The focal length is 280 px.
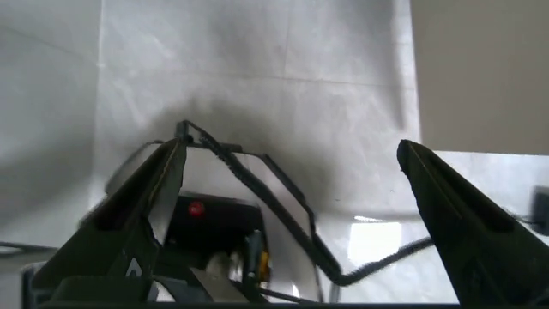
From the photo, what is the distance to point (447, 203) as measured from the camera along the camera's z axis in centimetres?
9.4

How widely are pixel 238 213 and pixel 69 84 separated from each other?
0.604 meters

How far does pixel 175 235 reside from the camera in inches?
21.15

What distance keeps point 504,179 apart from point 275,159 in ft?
1.761

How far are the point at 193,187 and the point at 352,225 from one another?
1.368 feet

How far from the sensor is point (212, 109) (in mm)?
771

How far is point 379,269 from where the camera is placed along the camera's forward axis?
721 mm

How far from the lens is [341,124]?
0.704 m

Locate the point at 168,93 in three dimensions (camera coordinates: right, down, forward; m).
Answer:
(-0.299, -0.173, 0.797)

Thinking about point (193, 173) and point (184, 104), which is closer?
point (193, 173)

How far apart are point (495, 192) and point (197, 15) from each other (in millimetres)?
874

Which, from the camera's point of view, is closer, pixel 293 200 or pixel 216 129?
pixel 293 200

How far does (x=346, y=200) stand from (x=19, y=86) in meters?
0.811

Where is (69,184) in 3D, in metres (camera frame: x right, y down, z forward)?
(-0.576, 0.083, 0.783)

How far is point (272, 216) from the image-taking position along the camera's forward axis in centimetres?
50.8

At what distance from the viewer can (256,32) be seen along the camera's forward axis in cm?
73.9

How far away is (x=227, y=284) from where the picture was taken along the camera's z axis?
425 millimetres

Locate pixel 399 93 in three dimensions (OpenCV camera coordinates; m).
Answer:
(0.304, -0.147, 0.675)

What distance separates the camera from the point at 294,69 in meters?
0.722

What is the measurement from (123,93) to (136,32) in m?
0.183
